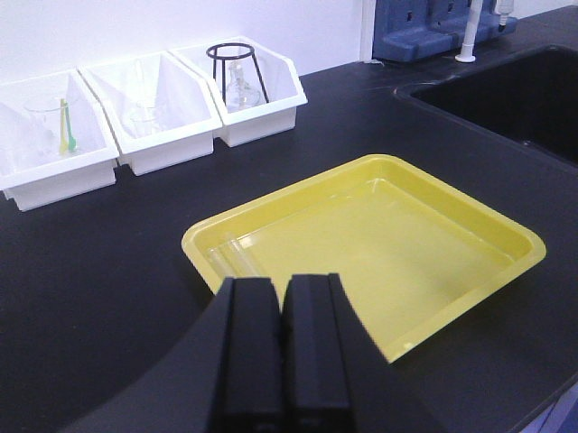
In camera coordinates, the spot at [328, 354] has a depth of 87mm.
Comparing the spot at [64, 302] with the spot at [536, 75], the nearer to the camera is the spot at [64, 302].
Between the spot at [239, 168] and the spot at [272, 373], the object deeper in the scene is the spot at [239, 168].
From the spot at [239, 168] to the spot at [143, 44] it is 311mm.
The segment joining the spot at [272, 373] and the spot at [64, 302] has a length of 464mm.
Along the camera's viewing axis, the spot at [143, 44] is 797mm out.
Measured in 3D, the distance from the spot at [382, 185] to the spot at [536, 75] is 738mm.
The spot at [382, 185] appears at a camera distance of 635mm.
